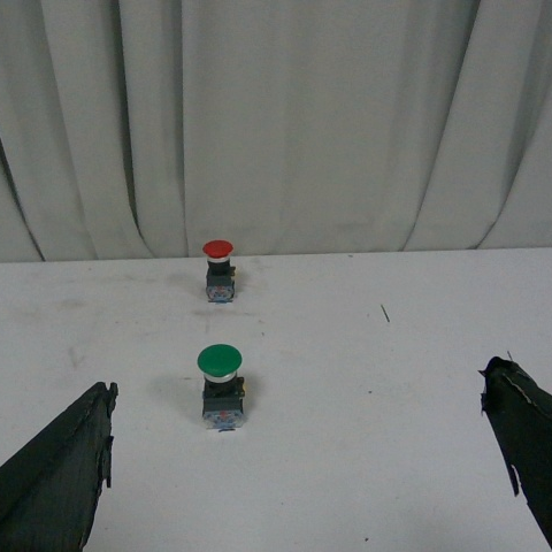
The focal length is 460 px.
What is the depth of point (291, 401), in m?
0.448
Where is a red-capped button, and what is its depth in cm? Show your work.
Location: (217, 247)
Edge pixels: (202, 249), (232, 249)
Apparent size = 232 - 202 = 30 px
Physical size ≈ 3.7 cm
Depth = focal length × physical size / apparent size = 460 × 3.7 / 30 = 56.7 cm
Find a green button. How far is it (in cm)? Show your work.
Location: (217, 361)
Edge pixels: (198, 360), (240, 360)
Apparent size = 240 - 198 = 42 px
Physical size ≈ 3.6 cm
Depth = focal length × physical size / apparent size = 460 × 3.6 / 42 = 39.4 cm
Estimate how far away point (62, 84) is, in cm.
53.6
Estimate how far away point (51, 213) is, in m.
0.654
